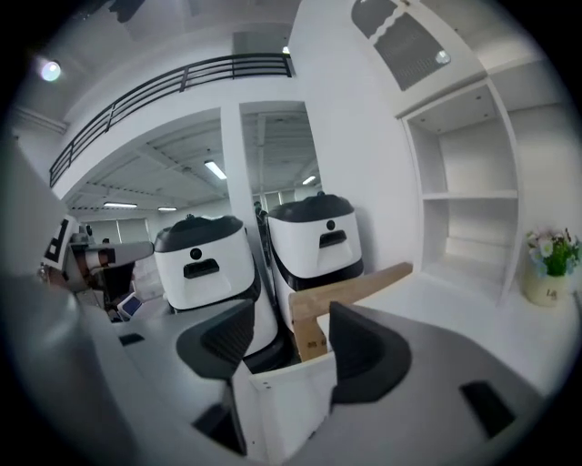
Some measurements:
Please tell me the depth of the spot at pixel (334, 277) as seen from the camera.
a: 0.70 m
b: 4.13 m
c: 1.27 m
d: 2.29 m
a

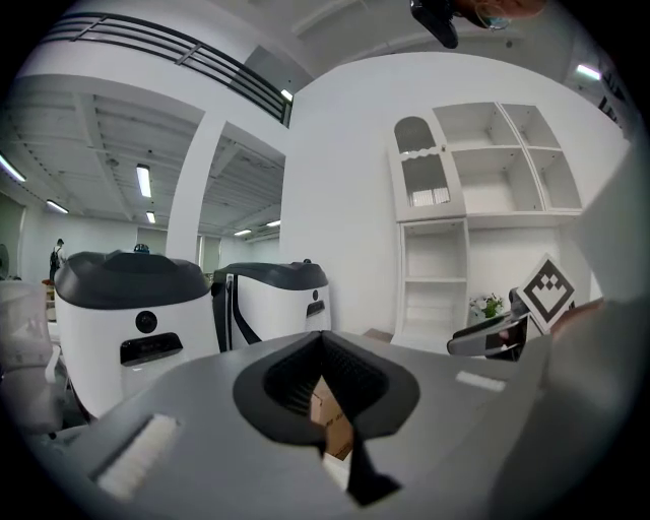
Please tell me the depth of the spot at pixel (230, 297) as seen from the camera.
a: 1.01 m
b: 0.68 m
b

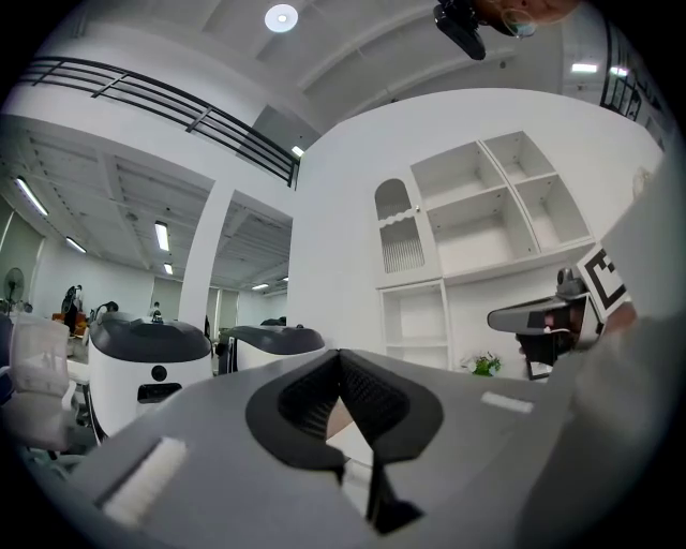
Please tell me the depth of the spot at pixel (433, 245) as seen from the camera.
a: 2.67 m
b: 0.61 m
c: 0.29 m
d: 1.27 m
b

